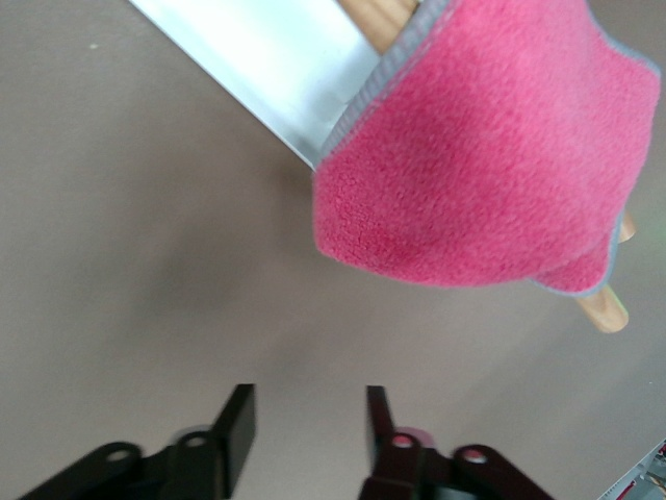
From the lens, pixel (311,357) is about 0.28 metres away.
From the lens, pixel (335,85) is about 0.21 metres away.
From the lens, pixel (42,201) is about 0.19 metres away.
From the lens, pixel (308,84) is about 0.21 metres away.
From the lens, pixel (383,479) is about 0.09 metres away.
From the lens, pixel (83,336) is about 0.22 metres away.
